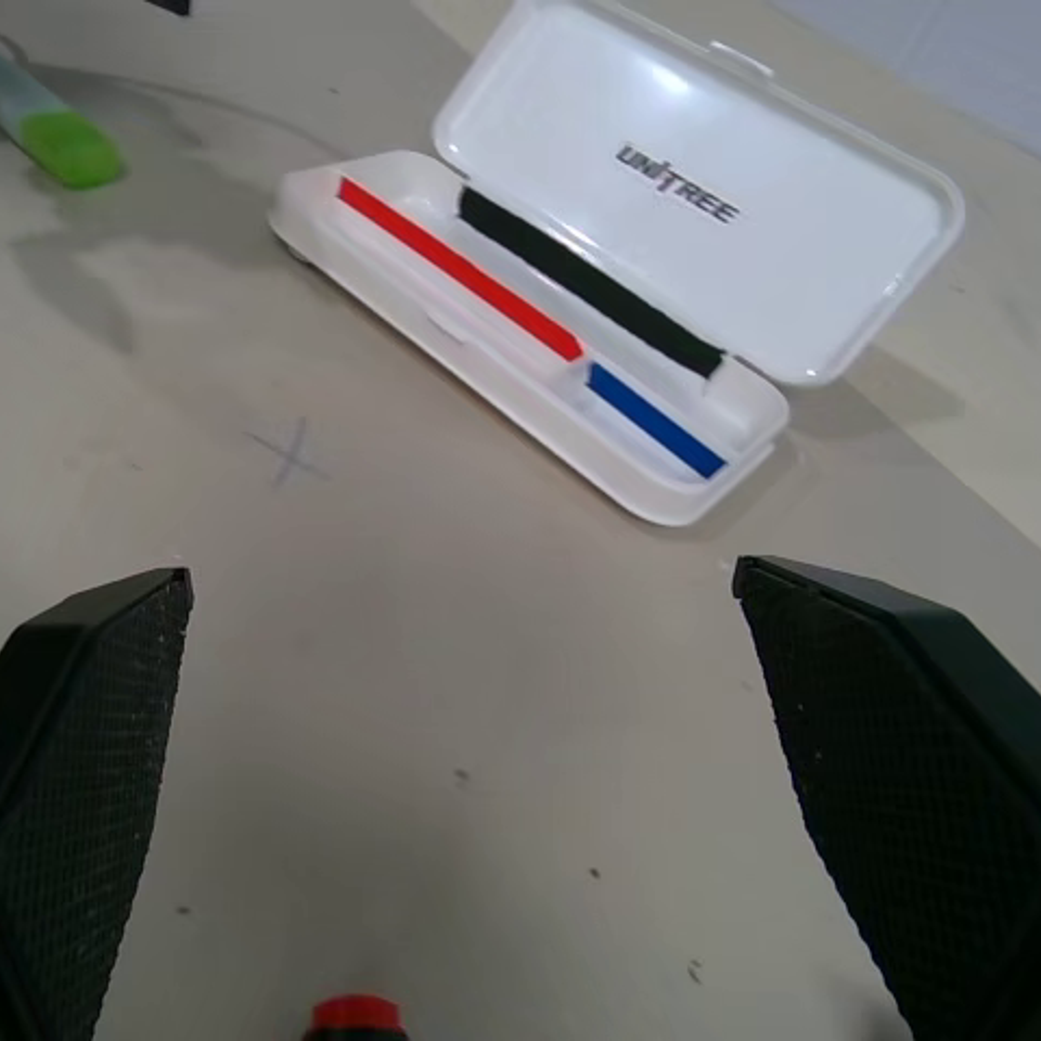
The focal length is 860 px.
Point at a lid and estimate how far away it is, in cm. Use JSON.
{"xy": [760, 217], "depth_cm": 32.9}
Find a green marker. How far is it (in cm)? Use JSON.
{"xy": [31, 113], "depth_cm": 33.8}
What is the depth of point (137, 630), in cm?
8.4
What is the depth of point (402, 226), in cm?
33.3
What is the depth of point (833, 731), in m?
0.081
